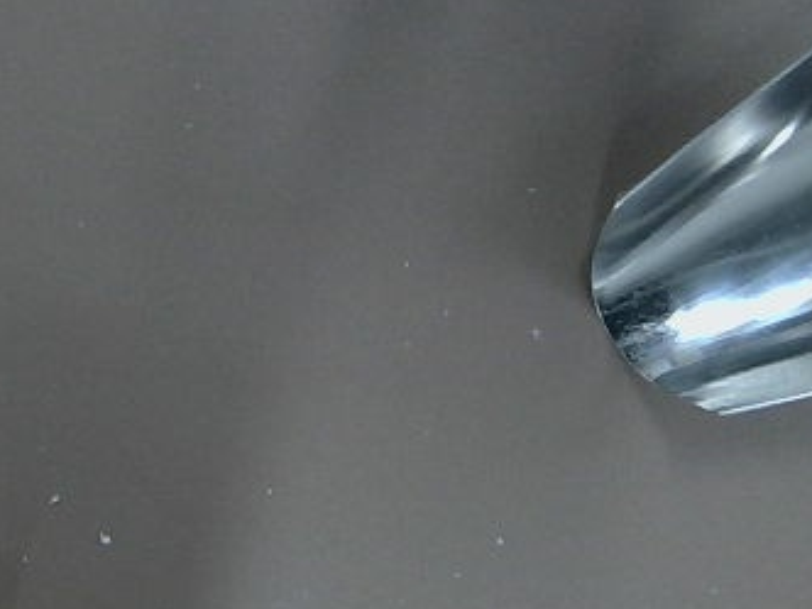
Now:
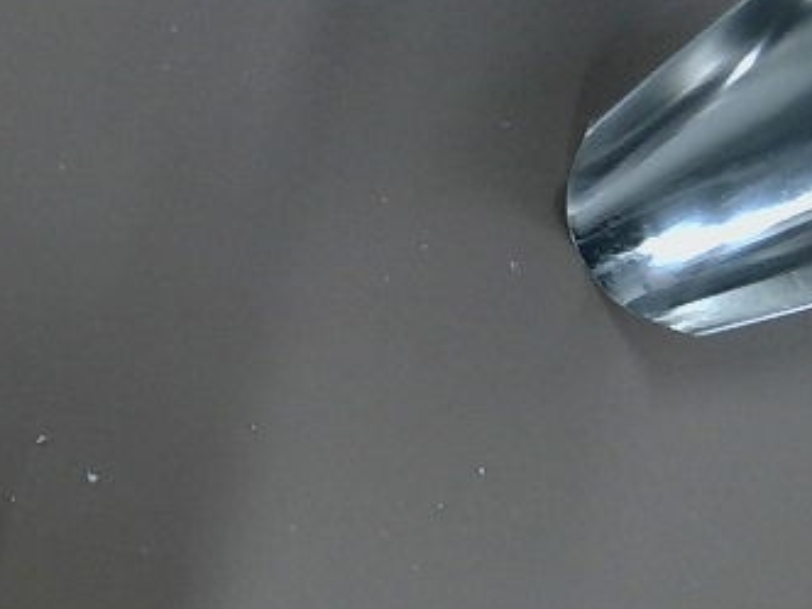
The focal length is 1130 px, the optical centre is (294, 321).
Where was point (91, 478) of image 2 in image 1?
[105, 539]
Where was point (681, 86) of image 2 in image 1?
[715, 158]
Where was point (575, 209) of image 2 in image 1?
[601, 282]
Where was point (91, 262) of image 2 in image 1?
[109, 321]
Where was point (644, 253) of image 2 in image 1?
[671, 326]
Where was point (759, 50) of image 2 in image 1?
[796, 123]
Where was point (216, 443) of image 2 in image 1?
[232, 508]
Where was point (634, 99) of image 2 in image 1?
[668, 169]
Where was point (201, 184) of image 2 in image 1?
[222, 245]
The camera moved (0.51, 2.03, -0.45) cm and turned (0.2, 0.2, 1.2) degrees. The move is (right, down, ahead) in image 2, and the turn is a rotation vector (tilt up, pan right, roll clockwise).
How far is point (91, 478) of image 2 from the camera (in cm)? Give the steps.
Match in image 1: (105, 539)
Lens distortion: small
Corrected for the turn = (105, 539) rotated by (-0.2, -0.2, -1.2) degrees = (105, 547)
Parallax in y = 547 - 478 = 69 px
Pixels from centre = 547 - 321 = 226 px
Depth = (focal length · move down - pixels from centre · move ahead) / parallax = (1130 · 2.03 - 226 · (-0.45)) / 69 = (2293.9 - (-101.7)) / 69 = 2395.6 / 69 = 34.7 cm
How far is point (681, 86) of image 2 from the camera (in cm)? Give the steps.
Match in image 1: (715, 158)
Lens distortion: small
Corrected for the turn = (715, 158) rotated by (-0.2, -0.2, -1.2) degrees = (707, 154)
Parallax in y = 154 - 86 = 68 px
Pixels from centre = 154 - 321 = -167 px
Depth = (focal length · move down - pixels from centre · move ahead) / parallax = (1130 · 2.03 - (-167) · (-0.45)) / 68 = (2293.9 - 75.15) / 68 = 2218.75 / 68 = 32.6 cm
